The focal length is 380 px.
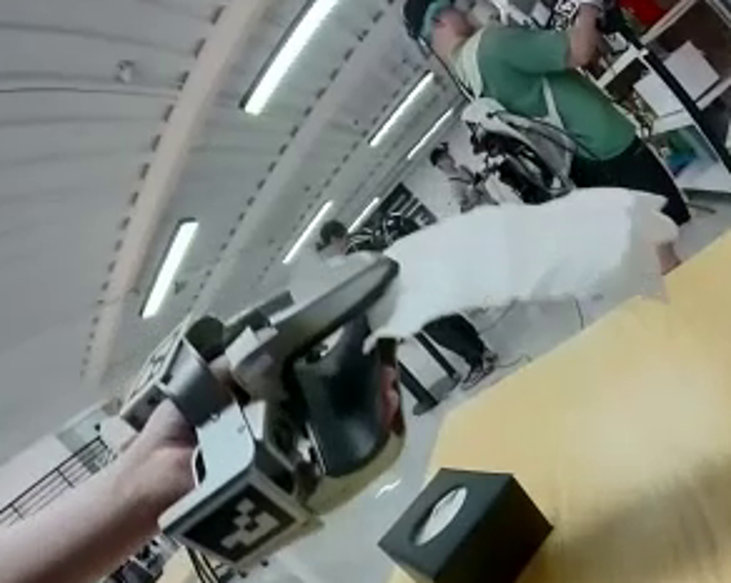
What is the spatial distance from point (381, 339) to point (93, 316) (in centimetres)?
378.7

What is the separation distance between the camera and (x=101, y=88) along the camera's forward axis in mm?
1787

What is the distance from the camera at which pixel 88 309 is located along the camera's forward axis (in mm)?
2918

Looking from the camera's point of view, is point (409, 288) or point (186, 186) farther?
point (186, 186)

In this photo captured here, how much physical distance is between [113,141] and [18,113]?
716 mm

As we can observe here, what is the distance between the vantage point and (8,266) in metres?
1.833

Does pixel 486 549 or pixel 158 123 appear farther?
pixel 158 123

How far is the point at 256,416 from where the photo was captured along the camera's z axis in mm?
160

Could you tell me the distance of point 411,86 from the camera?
5.462 metres

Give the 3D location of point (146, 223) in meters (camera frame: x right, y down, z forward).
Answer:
(-1.681, -0.629, 2.785)

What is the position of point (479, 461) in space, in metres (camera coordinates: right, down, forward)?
(0.160, 0.215, 0.469)

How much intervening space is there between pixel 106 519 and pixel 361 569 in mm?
2049

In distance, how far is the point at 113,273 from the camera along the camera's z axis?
299.0cm

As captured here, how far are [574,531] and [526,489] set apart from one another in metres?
0.091

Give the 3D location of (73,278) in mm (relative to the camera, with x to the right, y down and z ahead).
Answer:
(-2243, -250, 2513)

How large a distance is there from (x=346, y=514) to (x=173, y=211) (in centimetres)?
295.1

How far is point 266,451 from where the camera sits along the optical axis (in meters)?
0.145

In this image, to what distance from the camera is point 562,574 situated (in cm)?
23.4

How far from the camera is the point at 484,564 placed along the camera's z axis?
0.816ft

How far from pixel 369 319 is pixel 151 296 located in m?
3.543

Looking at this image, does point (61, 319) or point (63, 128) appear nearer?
point (63, 128)

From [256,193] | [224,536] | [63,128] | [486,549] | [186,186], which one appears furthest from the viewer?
[256,193]

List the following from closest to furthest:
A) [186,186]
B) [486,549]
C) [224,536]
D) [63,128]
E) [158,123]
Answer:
1. [224,536]
2. [486,549]
3. [63,128]
4. [158,123]
5. [186,186]
